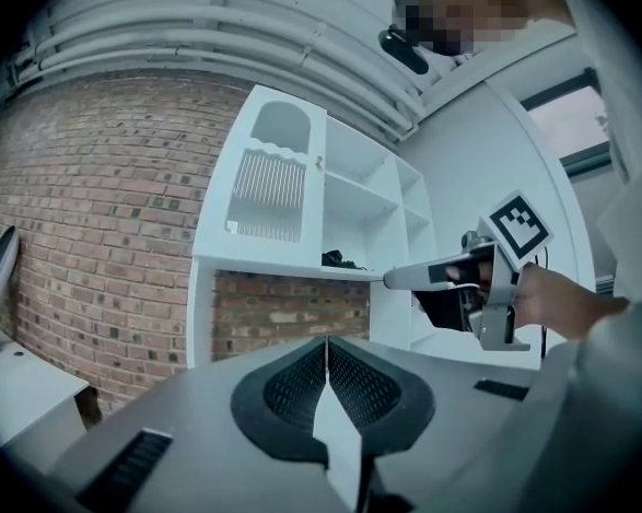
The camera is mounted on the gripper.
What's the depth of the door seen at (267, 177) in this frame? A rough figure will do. approximately 407 mm
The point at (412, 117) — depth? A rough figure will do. approximately 1052 mm
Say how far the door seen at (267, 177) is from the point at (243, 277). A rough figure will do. approximately 400 mm
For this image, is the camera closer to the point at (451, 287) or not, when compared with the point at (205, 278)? yep
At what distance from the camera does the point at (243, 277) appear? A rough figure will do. approximately 622 mm
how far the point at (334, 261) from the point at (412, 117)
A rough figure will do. approximately 1474 mm
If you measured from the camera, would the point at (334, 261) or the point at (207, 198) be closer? the point at (207, 198)
